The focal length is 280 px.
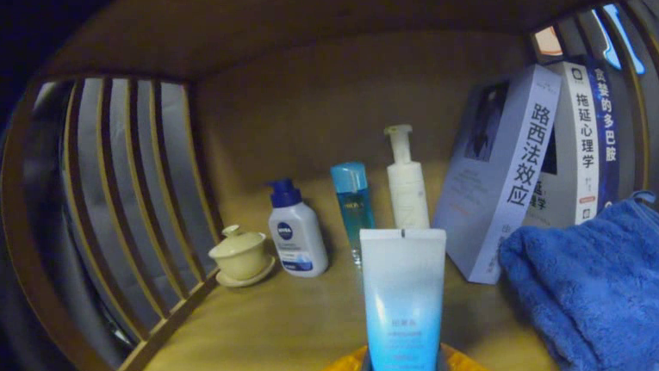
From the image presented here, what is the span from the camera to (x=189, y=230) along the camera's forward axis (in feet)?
1.263

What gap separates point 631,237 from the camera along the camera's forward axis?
11.4cm

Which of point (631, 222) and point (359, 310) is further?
point (359, 310)

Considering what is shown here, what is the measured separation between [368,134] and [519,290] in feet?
0.925

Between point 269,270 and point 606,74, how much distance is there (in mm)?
463

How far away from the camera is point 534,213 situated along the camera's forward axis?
0.235 m

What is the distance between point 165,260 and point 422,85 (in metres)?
0.410

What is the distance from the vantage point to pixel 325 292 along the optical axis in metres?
0.277

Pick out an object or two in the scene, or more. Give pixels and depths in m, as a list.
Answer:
- wooden countertop [253,343]: 0.207 m

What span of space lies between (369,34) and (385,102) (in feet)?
0.411

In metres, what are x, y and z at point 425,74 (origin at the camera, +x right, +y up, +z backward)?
(0.115, 0.178, -0.340)

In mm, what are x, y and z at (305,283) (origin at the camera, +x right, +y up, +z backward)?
(-32, -126, -306)

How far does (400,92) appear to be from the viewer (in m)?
0.351

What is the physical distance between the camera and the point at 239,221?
1.384 feet

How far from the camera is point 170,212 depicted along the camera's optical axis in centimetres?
33.1

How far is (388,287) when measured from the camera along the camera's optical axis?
0.106 metres

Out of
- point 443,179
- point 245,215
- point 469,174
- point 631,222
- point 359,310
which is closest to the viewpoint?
point 631,222

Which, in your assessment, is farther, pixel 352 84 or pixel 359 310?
pixel 352 84
